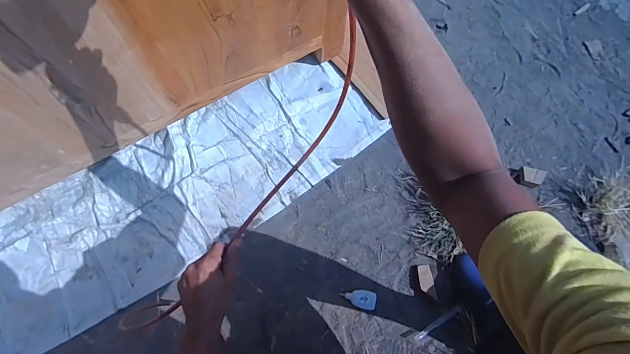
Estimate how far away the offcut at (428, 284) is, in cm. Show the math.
Edge pixels: (426, 264), (433, 298)
Physical size ≈ 9.2 cm
Size in the image = sqrt((433 - 426)^2 + (298 - 264)^2) = 35 px
Focal length ≈ 340 px
Distance = focal length * physical size / size in the image = 340 * 9.2 / 35 = 89.4 cm
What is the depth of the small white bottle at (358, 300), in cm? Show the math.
Edge pixels: (339, 293), (376, 303)
Physical size ≈ 9.7 cm
Size in the image = sqrt((376 - 339)^2 + (303 - 293)^2) = 38 px
Distance = focal length * physical size / size in the image = 340 * 9.7 / 38 = 86.8 cm
